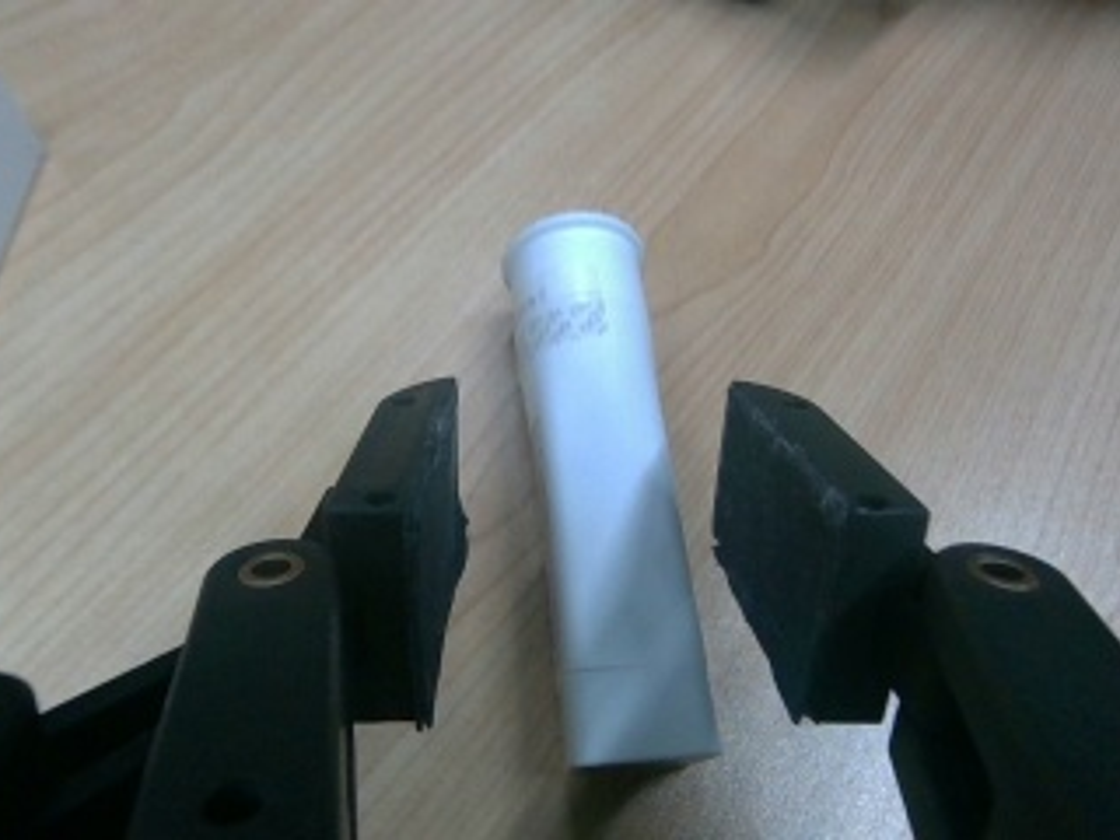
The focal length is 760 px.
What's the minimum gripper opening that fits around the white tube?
19 mm
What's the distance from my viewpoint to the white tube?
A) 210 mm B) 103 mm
B)
